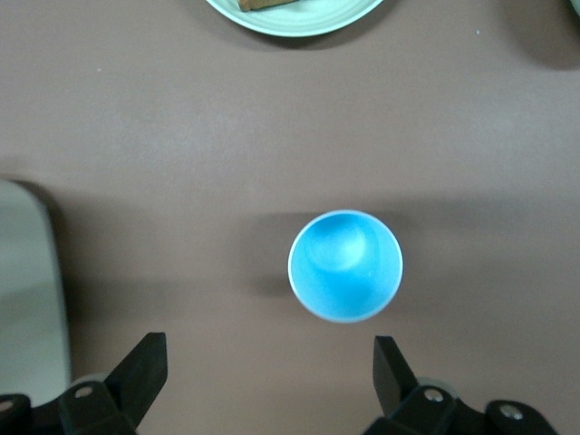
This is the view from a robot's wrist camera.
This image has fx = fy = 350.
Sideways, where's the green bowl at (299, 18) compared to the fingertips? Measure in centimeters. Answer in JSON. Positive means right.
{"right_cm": 1.5}
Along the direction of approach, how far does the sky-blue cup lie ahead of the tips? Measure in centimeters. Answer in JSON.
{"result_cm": 15.5}
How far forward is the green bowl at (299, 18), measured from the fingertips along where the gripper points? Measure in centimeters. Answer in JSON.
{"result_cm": 14.0}
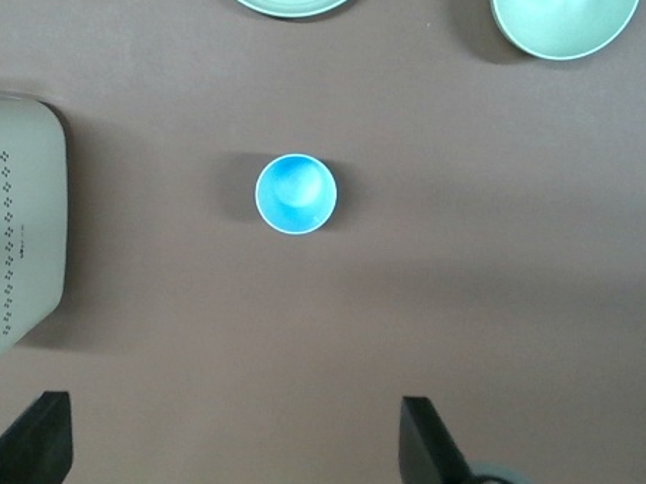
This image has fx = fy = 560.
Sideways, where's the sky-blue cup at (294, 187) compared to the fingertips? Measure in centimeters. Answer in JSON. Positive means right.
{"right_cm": 3.3}
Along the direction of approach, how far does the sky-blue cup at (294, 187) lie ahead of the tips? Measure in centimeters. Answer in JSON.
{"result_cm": 44.3}
